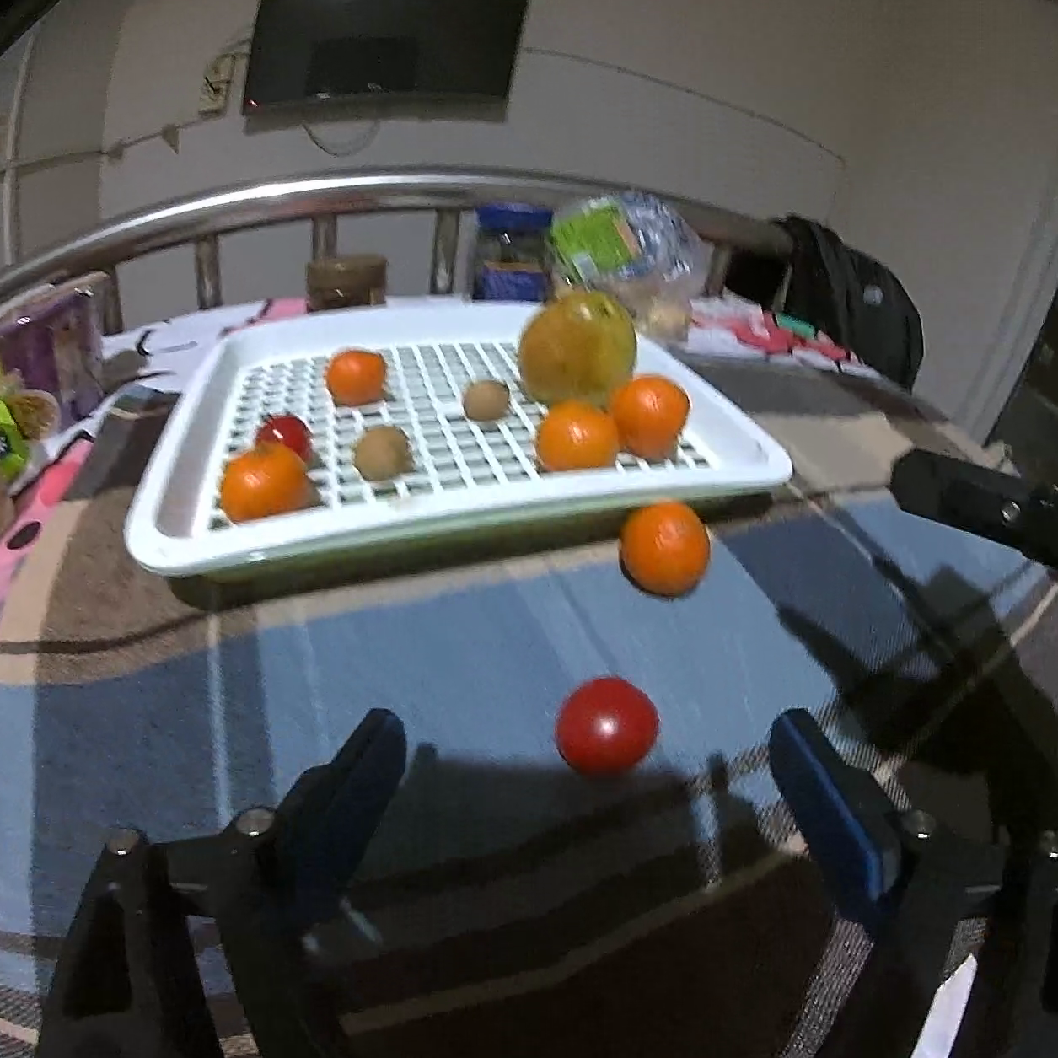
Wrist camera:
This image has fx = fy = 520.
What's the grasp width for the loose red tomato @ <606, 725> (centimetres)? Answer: I'd say 2.9 centimetres.
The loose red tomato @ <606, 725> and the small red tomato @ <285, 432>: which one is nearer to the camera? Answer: The loose red tomato is nearer the lens.
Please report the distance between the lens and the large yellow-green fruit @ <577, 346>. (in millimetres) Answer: That's 265 millimetres.
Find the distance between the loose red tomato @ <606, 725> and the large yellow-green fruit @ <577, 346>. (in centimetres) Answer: About 20.7 centimetres, straight-line.
